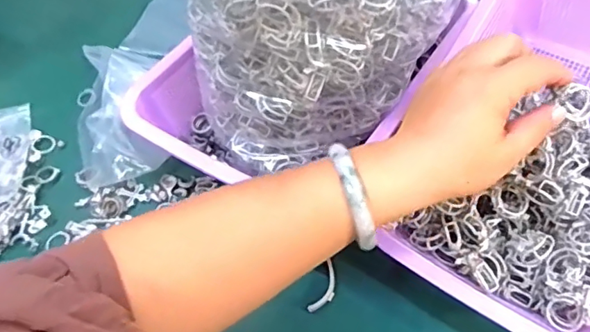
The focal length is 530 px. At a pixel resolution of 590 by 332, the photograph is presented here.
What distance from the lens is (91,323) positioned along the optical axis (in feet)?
0.847

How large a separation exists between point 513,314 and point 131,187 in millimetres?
350

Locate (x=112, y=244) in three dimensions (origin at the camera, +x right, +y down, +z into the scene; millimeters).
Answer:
(-98, 42, 299)

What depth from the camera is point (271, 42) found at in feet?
1.103

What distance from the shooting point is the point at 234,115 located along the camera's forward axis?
44.4cm

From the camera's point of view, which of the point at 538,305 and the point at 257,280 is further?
the point at 538,305

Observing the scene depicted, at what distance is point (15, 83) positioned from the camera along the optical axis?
2.083 ft

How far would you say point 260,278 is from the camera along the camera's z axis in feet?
1.056

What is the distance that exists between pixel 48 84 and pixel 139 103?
221mm

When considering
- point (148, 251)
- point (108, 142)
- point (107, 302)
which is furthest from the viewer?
point (108, 142)

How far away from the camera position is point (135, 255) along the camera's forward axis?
0.978ft

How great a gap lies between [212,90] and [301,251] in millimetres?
168

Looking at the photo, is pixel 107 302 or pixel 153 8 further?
pixel 153 8

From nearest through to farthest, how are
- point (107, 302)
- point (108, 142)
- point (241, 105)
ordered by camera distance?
point (107, 302)
point (241, 105)
point (108, 142)

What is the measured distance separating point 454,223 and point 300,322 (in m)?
0.141

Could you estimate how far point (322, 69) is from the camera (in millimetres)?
360

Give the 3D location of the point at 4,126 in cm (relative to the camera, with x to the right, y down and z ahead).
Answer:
(-28.7, -4.0, 55.7)

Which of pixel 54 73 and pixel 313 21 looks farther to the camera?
pixel 54 73

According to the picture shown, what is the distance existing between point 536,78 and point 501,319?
0.162 meters

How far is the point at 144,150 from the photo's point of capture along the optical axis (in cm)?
51.1

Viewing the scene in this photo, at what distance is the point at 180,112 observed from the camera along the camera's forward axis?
50.8cm

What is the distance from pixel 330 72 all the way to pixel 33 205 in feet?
1.037

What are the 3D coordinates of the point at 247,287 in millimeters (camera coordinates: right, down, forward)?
(-27, 72, 321)
